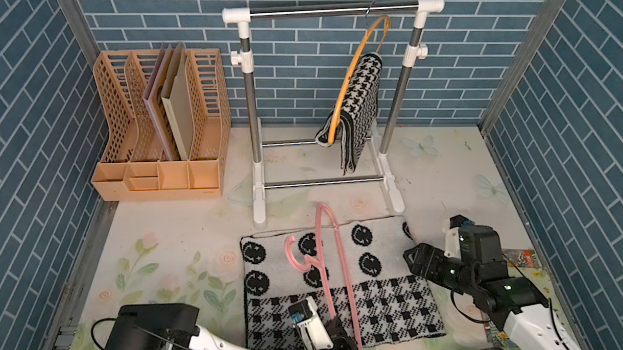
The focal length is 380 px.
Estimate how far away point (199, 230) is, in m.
0.996
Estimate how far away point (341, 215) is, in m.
1.017
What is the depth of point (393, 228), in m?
0.966
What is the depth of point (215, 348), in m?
0.444
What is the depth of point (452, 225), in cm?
78.3
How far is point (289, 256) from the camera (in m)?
0.733
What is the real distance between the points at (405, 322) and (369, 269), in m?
0.134
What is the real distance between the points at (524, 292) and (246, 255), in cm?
57.6
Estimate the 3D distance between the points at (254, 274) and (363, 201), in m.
0.368
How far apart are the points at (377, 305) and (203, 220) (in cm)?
49.2
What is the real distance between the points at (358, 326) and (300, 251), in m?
0.218
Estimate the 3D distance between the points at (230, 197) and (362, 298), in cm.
44.8
